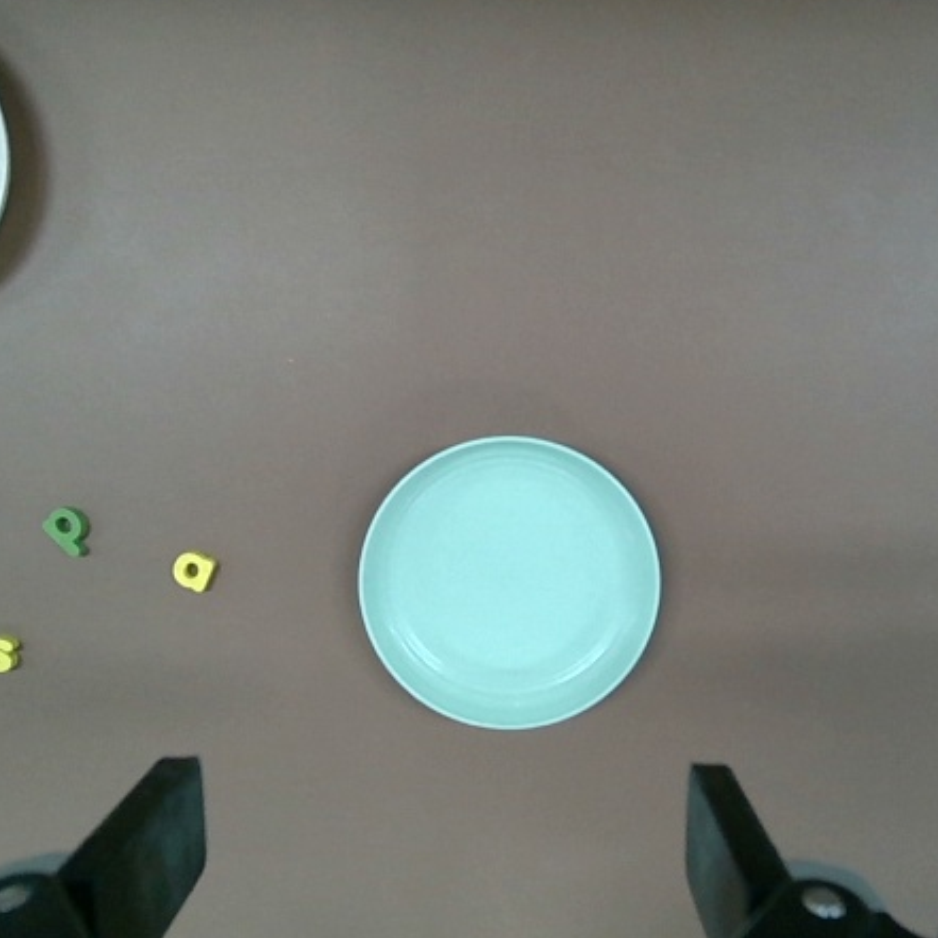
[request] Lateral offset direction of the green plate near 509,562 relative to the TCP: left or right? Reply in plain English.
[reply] Right!
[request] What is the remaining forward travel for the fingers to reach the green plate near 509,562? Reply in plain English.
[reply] About 39.5 centimetres.
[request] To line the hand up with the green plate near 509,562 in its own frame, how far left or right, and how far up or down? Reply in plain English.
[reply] Move the gripper 1.6 centimetres to the right and 4.1 centimetres down.
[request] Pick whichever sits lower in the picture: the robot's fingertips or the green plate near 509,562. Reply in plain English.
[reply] In the picture, the robot's fingertips appear lower than the green plate near 509,562.
